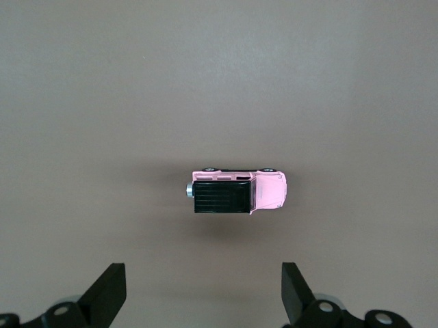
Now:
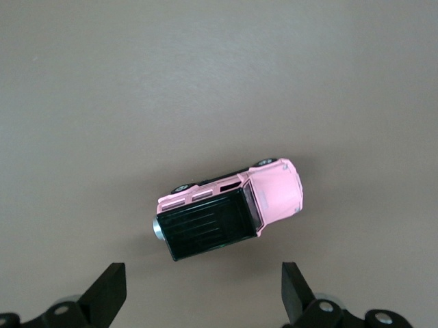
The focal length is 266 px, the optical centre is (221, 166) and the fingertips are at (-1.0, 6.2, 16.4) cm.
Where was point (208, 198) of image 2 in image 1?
[227, 180]
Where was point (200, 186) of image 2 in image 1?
[222, 172]
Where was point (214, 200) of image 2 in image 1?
[231, 183]
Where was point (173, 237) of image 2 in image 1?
[199, 197]
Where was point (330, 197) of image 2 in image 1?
[302, 204]
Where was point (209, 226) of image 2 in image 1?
[223, 198]
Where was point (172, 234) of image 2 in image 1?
[199, 195]
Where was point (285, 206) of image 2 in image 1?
[271, 201]
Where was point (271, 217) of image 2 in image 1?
[261, 205]
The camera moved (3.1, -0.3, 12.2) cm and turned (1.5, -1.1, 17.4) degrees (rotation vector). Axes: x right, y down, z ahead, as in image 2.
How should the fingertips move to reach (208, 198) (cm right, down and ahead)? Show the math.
Match in image 1: (227, 180)
Lens distortion: small
With the camera's turn undone = (227, 180) rotated by (-1.5, 1.1, -17.4) degrees = (237, 184)
Parallax in x = 237 - 208 = 29 px
Pixels from centre = 237 - 221 = 16 px
Depth = (focal length * move right - pixels from centre * move ahead) / parallax = (266 * 3.1 - 16 * 12.2) / 29 = (824.6 - 195.2) / 29 = 629.4 / 29 = 21.7 cm
Right of the camera = (x - centre x) * depth / focal length = (208 - 221) * 21.7 / 266 = -1.1 cm
Down from the camera = (y - centre y) * depth / focal length = (198 - 166) * 21.7 / 266 = 2.6 cm
Offset = (right, down, depth) - fingertips = (-1.1, 2.6, 21.7) - (-1.0, 6.2, 16.4) = (-0.1, -3.6, 5.3) cm
Between the fingers? no
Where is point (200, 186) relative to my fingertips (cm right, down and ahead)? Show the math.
Match in image 1: (222, 172)
Lens distortion: small
With the camera's turn undone = (222, 172) rotated by (-1.5, 1.1, -17.4) degrees = (230, 178)
Parallax in x = 230 - 200 = 30 px
Pixels from centre = 230 - 221 = 9 px
Depth = (focal length * move right - pixels from centre * move ahead) / parallax = (266 * 3.1 - 9 * 12.2) / 30 = (824.6 - 109.8) / 30 = 714.8 / 30 = 23.8 cm
Right of the camera = (x - centre x) * depth / focal length = (200 - 221) * 23.8 / 266 = -1.9 cm
Down from the camera = (y - centre y) * depth / focal length = (186 - 166) * 23.8 / 266 = 1.8 cm
Offset = (right, down, depth) - fingertips = (-1.9, 1.8, 23.8) - (-1.0, 6.2, 16.4) = (-0.9, -4.4, 7.4) cm
Between the fingers? no
